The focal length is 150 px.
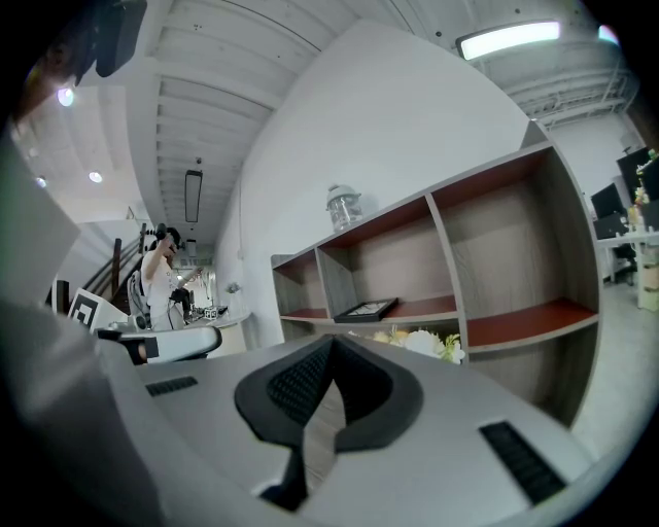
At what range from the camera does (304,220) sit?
2.350ft

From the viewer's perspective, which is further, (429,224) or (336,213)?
(336,213)

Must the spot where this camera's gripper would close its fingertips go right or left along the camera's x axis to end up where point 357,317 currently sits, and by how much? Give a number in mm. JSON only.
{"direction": "right", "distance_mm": 59}

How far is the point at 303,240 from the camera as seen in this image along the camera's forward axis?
72.1cm

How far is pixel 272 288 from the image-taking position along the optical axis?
0.966 metres

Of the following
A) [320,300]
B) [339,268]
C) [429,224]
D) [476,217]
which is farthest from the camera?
[320,300]

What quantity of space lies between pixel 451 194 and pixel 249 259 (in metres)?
1.441

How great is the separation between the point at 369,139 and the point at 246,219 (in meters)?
1.355

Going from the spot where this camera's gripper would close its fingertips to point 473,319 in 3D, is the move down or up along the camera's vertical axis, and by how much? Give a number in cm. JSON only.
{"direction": "down", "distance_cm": 8.4}

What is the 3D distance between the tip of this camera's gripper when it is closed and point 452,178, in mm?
304

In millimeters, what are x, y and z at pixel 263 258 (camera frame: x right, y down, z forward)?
(-508, -8, 1069)

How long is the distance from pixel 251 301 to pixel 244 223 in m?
0.780

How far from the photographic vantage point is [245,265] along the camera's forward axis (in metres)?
1.398

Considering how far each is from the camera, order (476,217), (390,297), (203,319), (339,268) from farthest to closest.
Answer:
1. (203,319)
2. (339,268)
3. (390,297)
4. (476,217)

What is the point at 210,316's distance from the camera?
0.933m

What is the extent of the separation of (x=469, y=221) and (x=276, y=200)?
38.63 inches

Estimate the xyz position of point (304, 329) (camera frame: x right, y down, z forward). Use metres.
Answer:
(-0.133, 0.320, 0.671)

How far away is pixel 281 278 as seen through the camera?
0.667 meters

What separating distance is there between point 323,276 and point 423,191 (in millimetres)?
314

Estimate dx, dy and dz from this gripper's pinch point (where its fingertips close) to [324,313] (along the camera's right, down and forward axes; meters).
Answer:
(-0.021, 0.125, 0.396)

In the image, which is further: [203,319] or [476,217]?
[203,319]

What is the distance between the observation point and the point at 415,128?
1.140 ft

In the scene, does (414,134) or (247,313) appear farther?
(247,313)

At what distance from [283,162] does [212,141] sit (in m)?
1.399

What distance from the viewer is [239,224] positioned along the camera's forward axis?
161.4cm

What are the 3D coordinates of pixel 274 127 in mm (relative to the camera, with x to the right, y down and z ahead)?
(-514, -1161, 1067)

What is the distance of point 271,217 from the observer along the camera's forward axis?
978 mm
